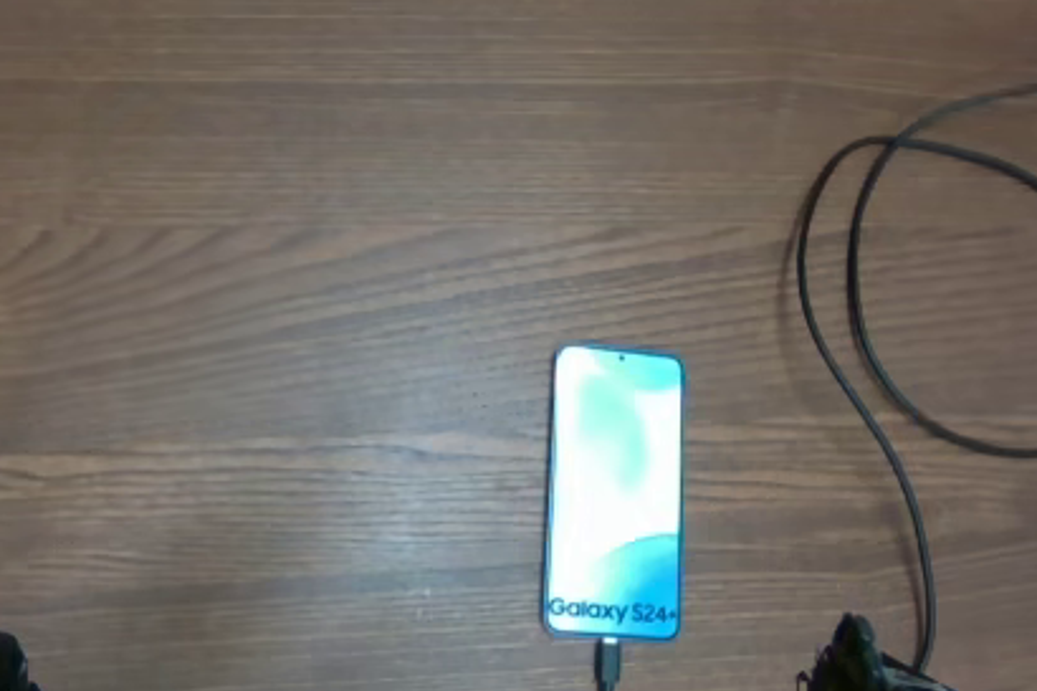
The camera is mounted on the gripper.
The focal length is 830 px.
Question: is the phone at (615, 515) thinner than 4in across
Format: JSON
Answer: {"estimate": true}

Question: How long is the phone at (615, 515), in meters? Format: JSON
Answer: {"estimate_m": 0.158}

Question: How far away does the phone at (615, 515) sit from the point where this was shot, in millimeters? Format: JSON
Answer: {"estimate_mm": 449}

